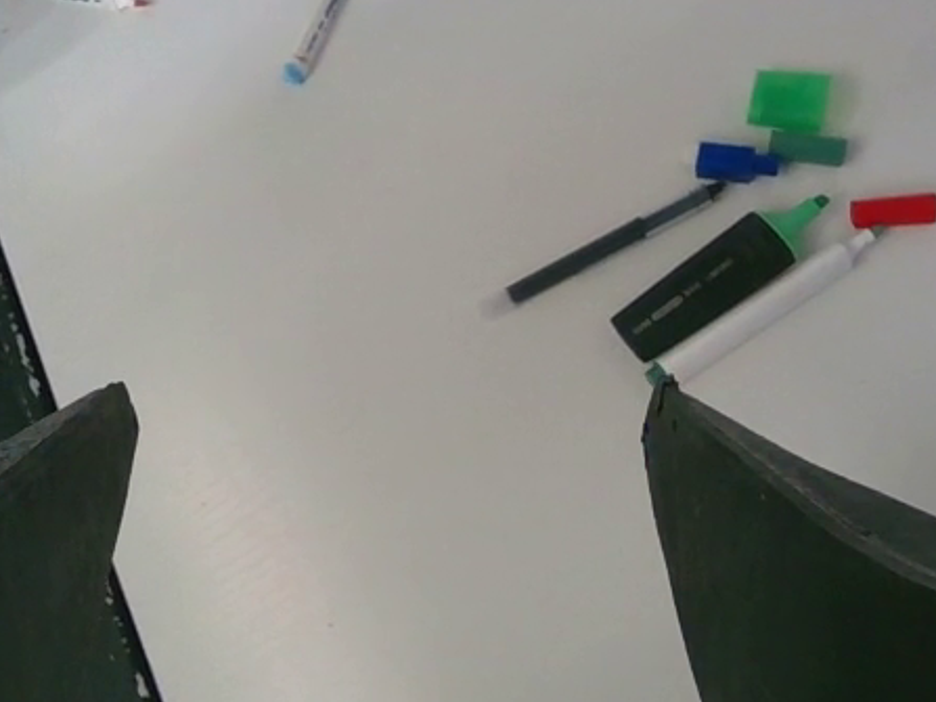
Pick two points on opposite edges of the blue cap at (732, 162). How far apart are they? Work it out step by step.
True span ≈ 3.4 cm
Edge pixels: (696, 159), (779, 168)
Apparent span = √((779 − 696)² + (168 − 159)²) = 83 px
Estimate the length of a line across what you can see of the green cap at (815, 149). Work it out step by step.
True span ≈ 3.0 cm
Edge pixels: (769, 144), (846, 153)
Apparent span = √((846 − 769)² + (153 − 144)²) = 78 px
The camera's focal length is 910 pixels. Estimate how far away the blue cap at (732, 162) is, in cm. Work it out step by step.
Distance from the camera = focal length × true span / apparent span = 910 × 3.4 / 83 = 37.3 cm
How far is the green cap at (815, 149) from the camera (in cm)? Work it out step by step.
Distance from the camera = focal length × true span / apparent span = 910 × 3.0 / 78 = 35.0 cm
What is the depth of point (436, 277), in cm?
41.6
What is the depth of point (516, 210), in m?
0.416
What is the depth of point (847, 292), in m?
0.358
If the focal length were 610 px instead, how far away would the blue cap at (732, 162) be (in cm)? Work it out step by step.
Distance from the camera = focal length × true span / apparent span = 610 × 3.4 / 83 = 25.0 cm
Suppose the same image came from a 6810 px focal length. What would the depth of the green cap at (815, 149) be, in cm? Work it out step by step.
Distance from the camera = focal length × true span / apparent span = 6810 × 3.0 / 78 = 261.9 cm
